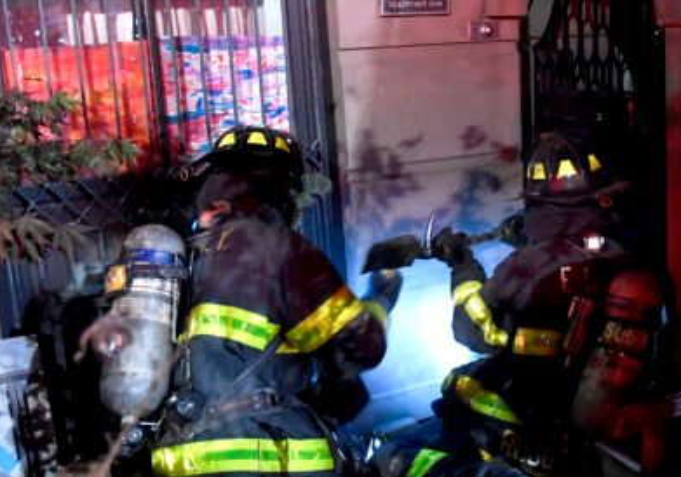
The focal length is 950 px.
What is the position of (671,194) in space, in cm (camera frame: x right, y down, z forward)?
(176, -24, 497)

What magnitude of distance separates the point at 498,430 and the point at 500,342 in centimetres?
50

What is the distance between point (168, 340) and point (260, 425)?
0.54m

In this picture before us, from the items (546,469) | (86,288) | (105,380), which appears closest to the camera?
(105,380)

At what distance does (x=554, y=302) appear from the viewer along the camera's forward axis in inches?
183

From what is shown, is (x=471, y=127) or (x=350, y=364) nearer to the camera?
(x=350, y=364)

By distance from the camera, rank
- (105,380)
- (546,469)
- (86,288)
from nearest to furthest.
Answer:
(105,380)
(546,469)
(86,288)

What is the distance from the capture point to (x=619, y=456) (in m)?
3.96

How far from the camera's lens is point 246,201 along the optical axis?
444 centimetres

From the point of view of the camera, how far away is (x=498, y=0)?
620 centimetres

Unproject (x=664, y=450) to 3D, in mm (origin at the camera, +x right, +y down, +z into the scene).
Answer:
(1295, 846, 3709)

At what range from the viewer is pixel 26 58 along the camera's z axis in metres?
5.58

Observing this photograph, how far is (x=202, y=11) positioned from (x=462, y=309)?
2453mm

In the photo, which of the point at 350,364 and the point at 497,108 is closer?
the point at 350,364

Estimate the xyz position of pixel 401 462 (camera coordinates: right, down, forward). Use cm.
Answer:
(33, 120, 505)

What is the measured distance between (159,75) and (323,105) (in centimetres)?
103

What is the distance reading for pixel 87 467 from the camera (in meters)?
3.97

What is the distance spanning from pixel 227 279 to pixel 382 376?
7.59ft

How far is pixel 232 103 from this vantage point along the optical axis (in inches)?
238

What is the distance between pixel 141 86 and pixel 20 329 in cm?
161

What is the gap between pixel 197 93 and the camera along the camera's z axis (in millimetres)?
5965

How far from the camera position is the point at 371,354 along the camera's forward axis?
14.6ft
